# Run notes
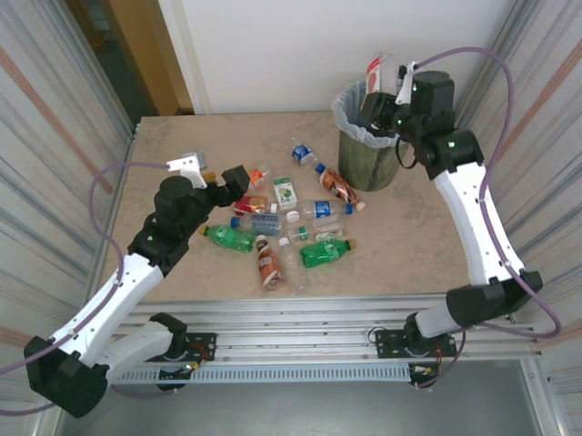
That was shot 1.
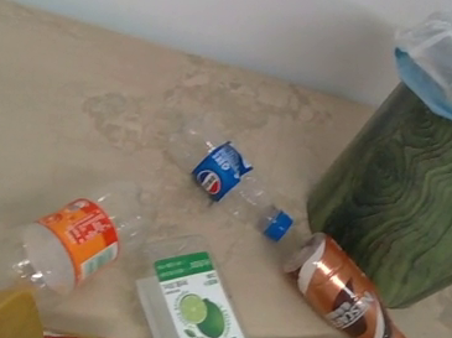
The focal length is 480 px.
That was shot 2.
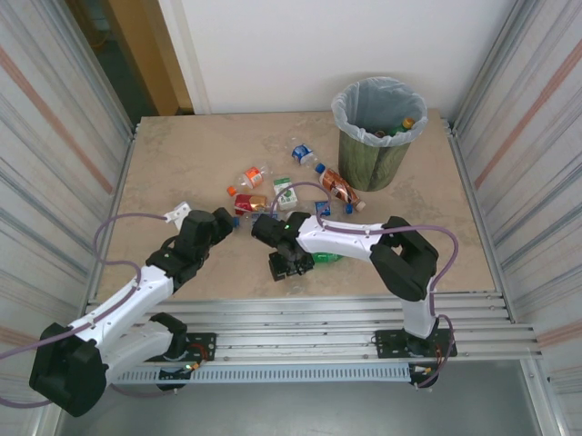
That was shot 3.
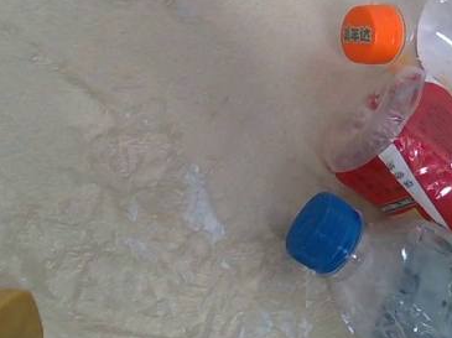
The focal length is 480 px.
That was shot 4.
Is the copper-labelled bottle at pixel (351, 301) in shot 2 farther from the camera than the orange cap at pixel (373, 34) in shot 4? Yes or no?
yes
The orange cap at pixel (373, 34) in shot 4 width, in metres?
0.033 m
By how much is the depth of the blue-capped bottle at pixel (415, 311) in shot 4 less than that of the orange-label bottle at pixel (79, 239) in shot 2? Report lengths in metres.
0.150 m
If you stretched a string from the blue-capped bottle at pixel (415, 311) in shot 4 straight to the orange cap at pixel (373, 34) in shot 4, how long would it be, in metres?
0.128 m
